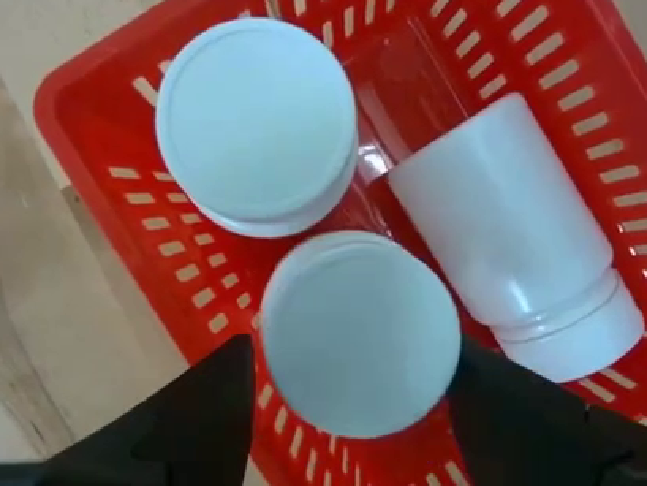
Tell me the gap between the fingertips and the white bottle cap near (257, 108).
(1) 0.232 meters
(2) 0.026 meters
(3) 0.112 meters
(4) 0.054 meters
(4)
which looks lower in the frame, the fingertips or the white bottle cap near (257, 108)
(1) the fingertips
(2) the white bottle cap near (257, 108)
(1)
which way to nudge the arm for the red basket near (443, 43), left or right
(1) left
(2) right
(2)
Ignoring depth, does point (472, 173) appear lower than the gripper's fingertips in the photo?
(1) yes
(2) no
(2)
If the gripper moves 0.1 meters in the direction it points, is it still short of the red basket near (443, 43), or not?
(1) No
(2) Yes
(1)
